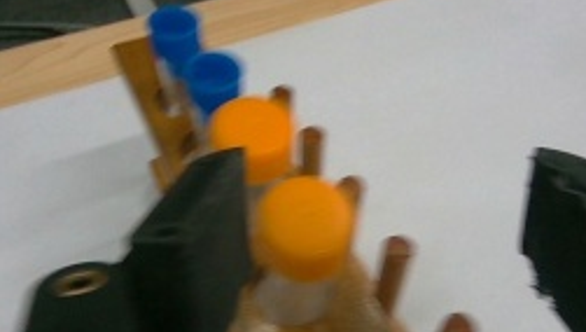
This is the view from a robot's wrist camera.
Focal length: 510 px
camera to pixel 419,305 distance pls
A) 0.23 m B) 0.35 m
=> A)
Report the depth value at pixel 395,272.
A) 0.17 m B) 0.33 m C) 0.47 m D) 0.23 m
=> A)
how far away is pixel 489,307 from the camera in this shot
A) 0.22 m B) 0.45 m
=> A)
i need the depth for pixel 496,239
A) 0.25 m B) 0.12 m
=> A)
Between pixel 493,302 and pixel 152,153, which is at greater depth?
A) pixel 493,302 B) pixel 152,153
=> B)
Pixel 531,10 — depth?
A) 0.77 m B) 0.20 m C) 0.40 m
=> C)
